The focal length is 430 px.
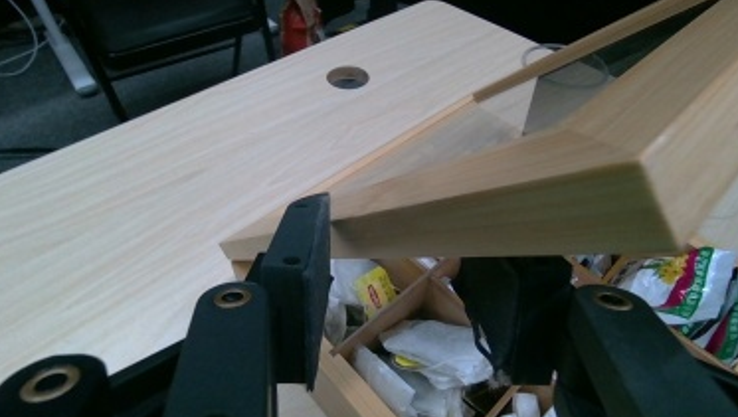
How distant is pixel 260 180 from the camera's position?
0.39 m

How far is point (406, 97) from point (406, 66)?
6.7 centimetres

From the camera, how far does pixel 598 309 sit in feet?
0.23

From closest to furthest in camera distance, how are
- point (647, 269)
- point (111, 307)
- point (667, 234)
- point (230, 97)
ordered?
point (667, 234)
point (647, 269)
point (111, 307)
point (230, 97)

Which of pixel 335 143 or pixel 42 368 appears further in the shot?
pixel 335 143

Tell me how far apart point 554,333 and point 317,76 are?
0.47 meters

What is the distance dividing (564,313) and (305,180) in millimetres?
328

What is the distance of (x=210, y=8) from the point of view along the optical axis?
1.04 metres

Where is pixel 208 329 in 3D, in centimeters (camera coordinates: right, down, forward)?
(-2.4, 1.8, 6.3)

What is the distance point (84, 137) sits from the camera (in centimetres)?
134.7

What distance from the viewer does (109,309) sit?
29.7cm

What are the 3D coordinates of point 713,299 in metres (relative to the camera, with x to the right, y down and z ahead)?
(0.188, 0.050, 0.236)

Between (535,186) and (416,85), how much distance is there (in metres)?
0.46

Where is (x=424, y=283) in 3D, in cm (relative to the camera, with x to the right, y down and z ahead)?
(3.1, 4.2, 24.1)

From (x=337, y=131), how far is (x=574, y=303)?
382 mm

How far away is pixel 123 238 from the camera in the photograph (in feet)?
1.11

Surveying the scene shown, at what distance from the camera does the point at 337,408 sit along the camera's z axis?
8.74 inches

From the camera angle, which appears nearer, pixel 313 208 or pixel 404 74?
pixel 313 208

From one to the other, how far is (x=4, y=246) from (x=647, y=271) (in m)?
0.46

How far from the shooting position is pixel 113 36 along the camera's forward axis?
3.117ft

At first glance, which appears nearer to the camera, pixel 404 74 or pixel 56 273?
pixel 56 273

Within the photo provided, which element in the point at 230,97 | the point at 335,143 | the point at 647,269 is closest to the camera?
the point at 647,269

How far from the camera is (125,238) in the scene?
13.33 inches
